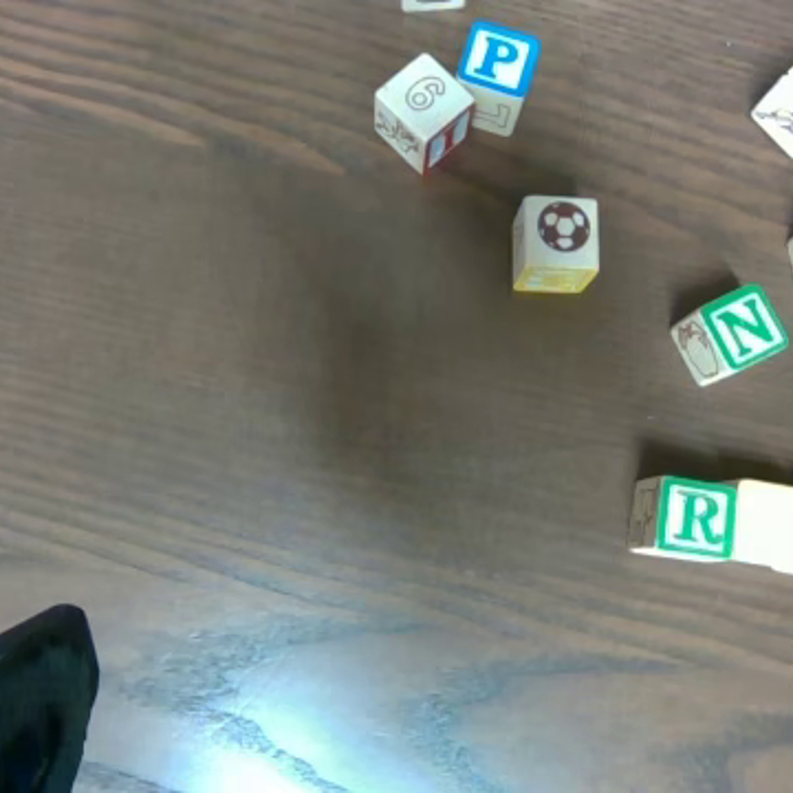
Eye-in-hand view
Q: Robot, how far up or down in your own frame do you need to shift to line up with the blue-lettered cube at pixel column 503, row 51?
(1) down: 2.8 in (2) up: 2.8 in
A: 2
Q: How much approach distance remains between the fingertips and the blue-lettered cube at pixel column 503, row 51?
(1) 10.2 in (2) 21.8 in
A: 1
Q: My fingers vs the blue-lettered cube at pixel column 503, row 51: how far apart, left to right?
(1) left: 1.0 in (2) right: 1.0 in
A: 2
